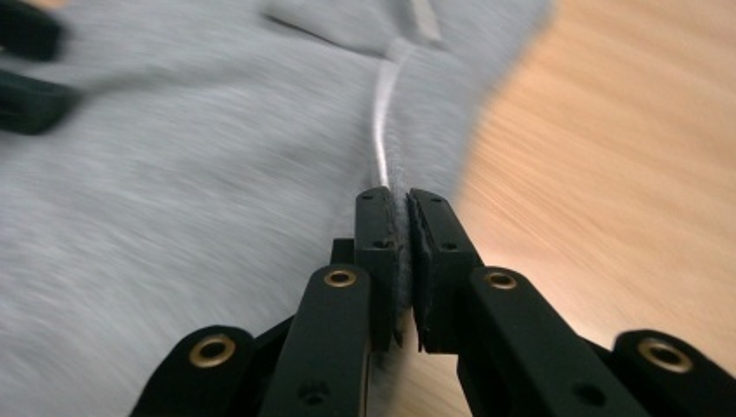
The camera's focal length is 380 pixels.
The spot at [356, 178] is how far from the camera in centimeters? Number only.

15.5

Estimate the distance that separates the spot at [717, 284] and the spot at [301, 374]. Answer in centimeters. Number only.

18.0

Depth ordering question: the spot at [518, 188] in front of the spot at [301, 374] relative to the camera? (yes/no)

No.

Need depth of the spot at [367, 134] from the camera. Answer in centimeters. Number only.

16.5

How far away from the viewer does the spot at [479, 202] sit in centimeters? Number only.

16.0

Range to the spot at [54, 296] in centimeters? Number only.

10.7

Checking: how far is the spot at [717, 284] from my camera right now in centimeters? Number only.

15.0

